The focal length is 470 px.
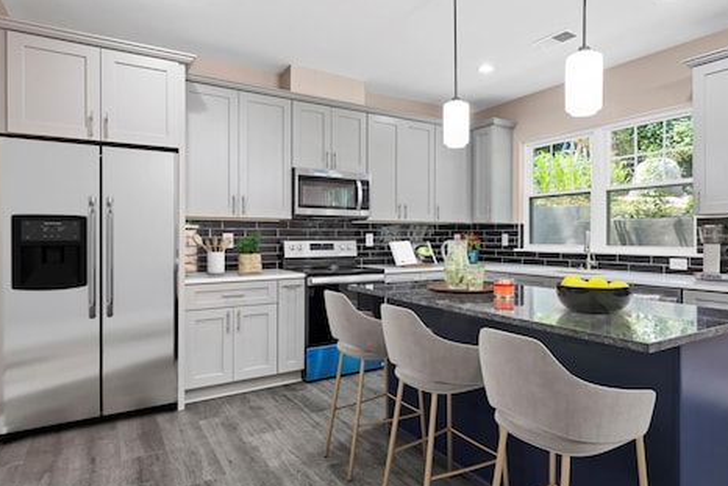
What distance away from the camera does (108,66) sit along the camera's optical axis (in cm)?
314

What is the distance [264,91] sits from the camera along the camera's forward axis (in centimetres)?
403

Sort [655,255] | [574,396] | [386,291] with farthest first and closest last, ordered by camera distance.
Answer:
[655,255] → [386,291] → [574,396]

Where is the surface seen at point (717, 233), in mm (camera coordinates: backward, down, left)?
(-3048, -64, -2434)

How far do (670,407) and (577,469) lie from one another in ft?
1.62

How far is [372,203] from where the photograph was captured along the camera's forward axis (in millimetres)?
4665

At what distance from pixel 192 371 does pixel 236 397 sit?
39 cm

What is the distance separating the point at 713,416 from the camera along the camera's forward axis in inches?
61.7

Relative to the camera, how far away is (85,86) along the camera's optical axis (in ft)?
10.1

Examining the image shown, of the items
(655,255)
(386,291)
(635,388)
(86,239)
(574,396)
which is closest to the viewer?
(574,396)

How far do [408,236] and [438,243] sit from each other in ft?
1.39

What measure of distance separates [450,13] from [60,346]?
10.6ft

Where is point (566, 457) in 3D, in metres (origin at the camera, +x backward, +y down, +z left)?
(-1.38, 0.64, -0.61)

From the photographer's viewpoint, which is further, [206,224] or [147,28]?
[206,224]

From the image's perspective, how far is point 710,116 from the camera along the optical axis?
3.00 metres

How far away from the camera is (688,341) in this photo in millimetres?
1359

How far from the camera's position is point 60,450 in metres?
2.81

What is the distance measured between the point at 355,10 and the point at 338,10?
0.38 feet

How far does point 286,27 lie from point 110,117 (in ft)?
4.39

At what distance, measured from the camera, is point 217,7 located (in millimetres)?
3149

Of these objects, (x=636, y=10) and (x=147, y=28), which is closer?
(x=636, y=10)

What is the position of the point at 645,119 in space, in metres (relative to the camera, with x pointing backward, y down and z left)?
(-3.78, -1.05, -2.39)

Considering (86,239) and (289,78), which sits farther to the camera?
(289,78)
